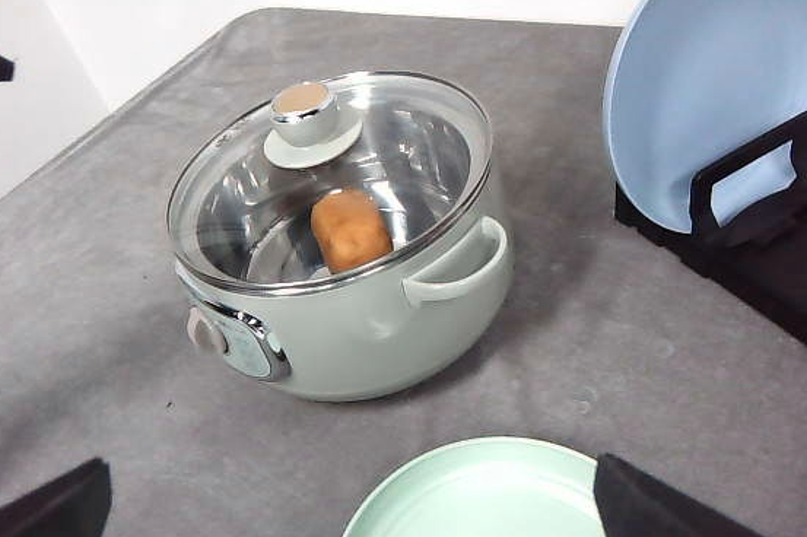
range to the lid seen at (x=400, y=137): 53.2 cm
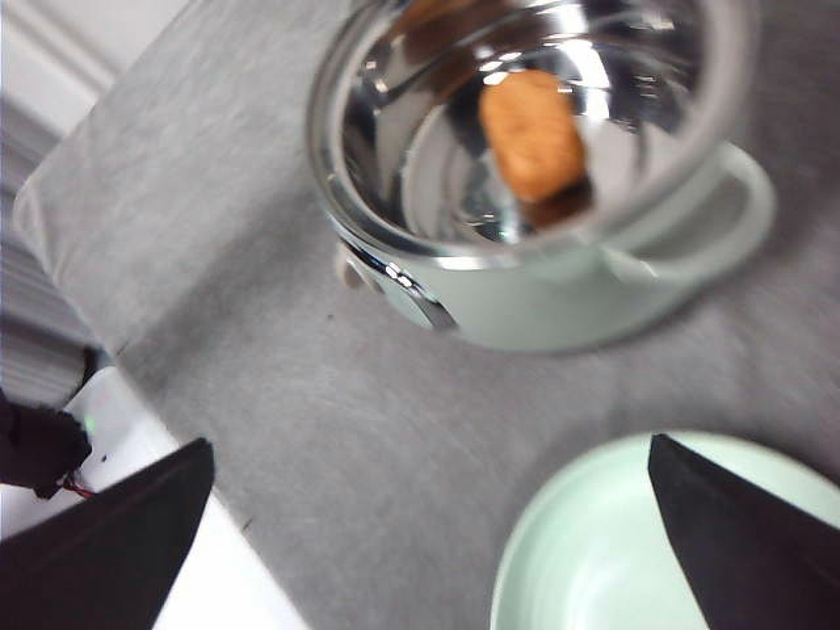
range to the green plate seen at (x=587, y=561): 31.9 cm
